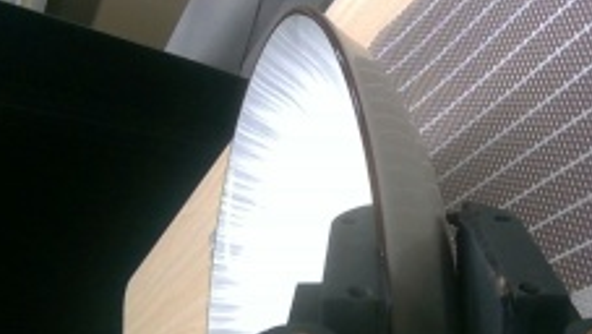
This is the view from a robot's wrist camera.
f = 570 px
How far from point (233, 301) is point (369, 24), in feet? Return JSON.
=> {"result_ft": 0.5}
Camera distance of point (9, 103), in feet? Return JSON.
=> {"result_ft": 4.6}
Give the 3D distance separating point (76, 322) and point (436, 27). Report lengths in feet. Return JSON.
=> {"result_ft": 4.3}
